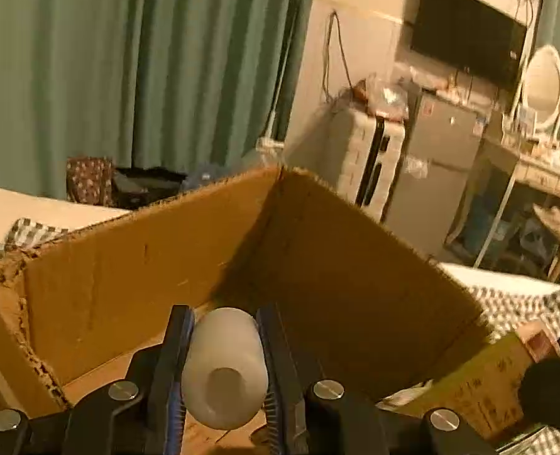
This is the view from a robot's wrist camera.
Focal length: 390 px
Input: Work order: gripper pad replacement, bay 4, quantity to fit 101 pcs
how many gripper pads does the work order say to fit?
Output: The work order says to fit 101 pcs.
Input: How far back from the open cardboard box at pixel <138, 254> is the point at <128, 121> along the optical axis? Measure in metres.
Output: about 1.73 m
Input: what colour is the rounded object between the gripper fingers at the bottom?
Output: pale grey or off-white
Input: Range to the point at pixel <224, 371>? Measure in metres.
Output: about 0.08 m
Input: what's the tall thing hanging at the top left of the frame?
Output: It's a curtain.
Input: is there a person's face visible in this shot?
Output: No, there's no face visible in the photo.
